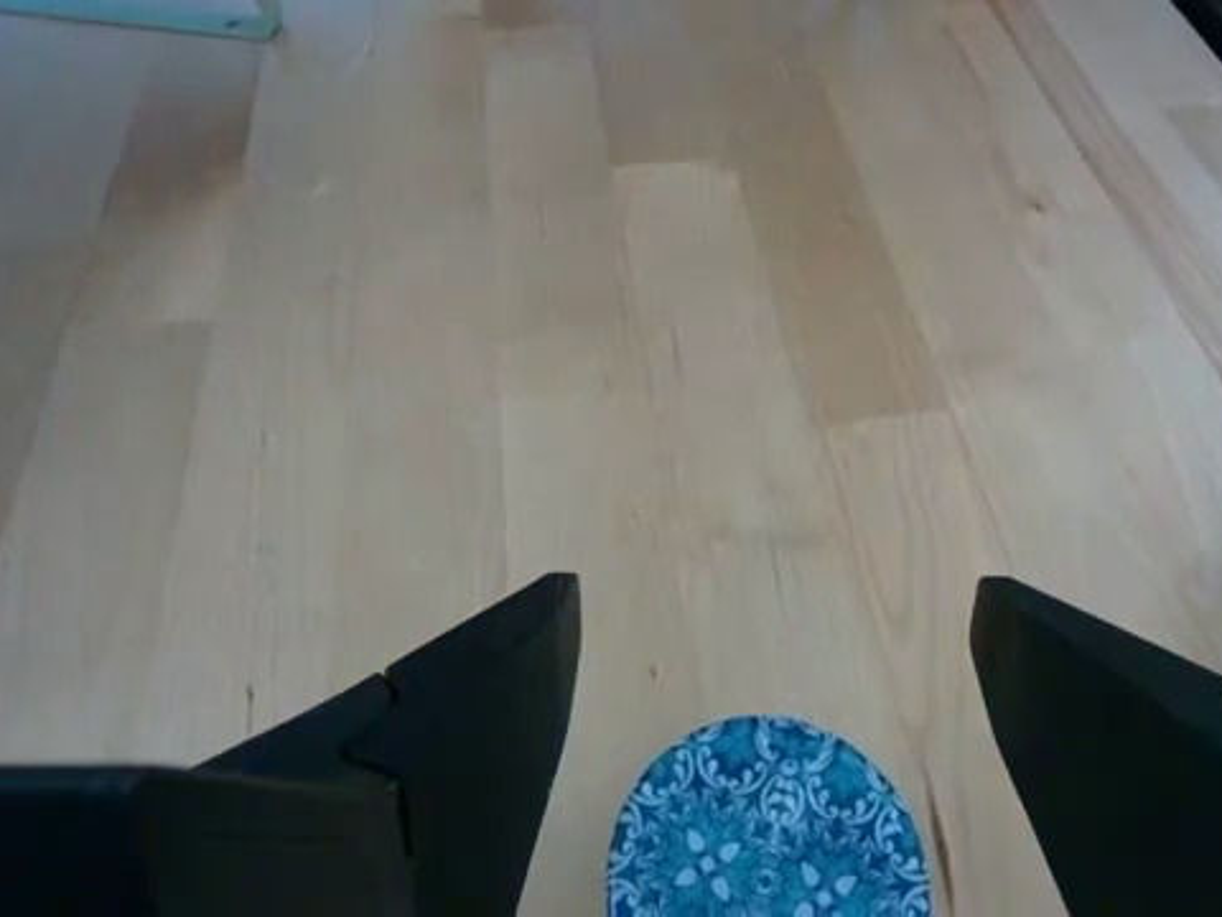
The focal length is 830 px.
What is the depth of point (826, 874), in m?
0.159
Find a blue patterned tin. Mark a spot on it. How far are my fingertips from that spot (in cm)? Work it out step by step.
Where the fingertips would meet: pixel (774, 611), depth ≈ 11.0 cm
Blue patterned tin: pixel (765, 821), depth ≈ 16.4 cm
Forward = object depth - fingertip depth = 16.4 - 11.0 = 5.4 cm
Right of the fingertips ≈ 0.3 cm
Down from the fingertips ≈ 5.2 cm
Straight-line distance = sqrt(forward^2 + right^2 + down^2) = sqrt(5.4^2 + 0.3^2 + 5.2^2) = 7.5 cm
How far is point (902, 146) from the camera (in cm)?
33.6
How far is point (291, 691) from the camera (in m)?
0.214
